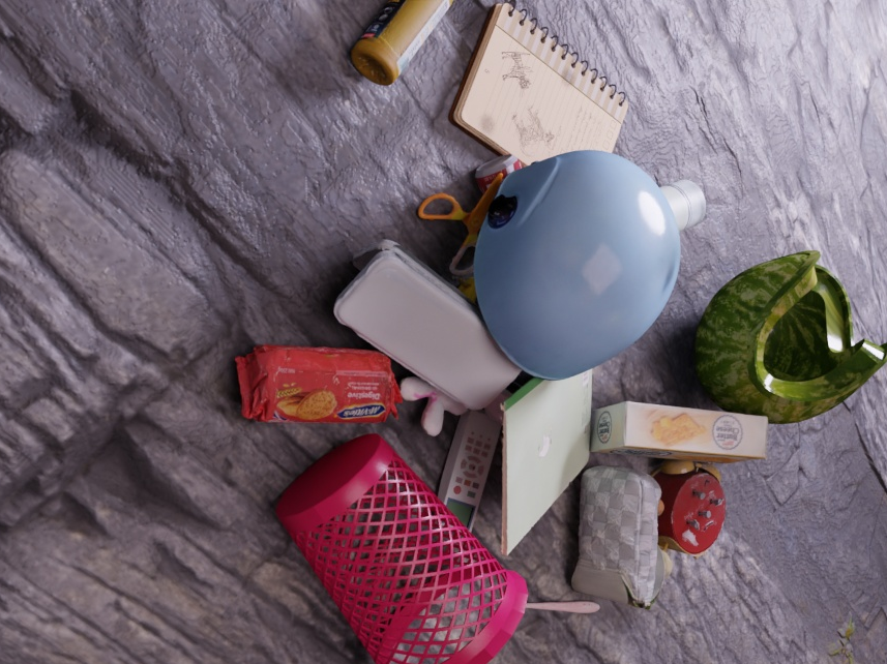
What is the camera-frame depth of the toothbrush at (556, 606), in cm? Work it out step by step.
Edges: (523, 607), (600, 607)
Real size across the view ≈ 9.8 cm
Size in the image = 600 - 523 = 77 px
Focal length ≈ 950 px
Distance = focal length * real size / size in the image = 950 * 9.8 / 77 = 120.9 cm
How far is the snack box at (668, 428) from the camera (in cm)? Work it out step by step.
Edges: (592, 425), (766, 441)
Real size across the view ≈ 22.6 cm
Size in the image = sqrt((766 - 592)^2 + (441 - 425)^2) = 175 px
Distance = focal length * real size / size in the image = 950 * 22.6 / 175 = 122.7 cm
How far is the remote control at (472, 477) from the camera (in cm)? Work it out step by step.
Edges: (484, 412), (453, 513)
Real size across the view ≈ 12.2 cm
Size in the image = sqrt((484 - 453)^2 + (513 - 412)^2) = 106 px
Distance = focal length * real size / size in the image = 950 * 12.2 / 106 = 109.3 cm
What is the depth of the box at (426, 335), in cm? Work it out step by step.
Edges: (357, 257), (516, 377)
Real size across the view ≈ 21.2 cm
Size in the image = sqrt((516 - 357)^2 + (377 - 257)^2) = 199 px
Distance = focal length * real size / size in the image = 950 * 21.2 / 199 = 101.2 cm
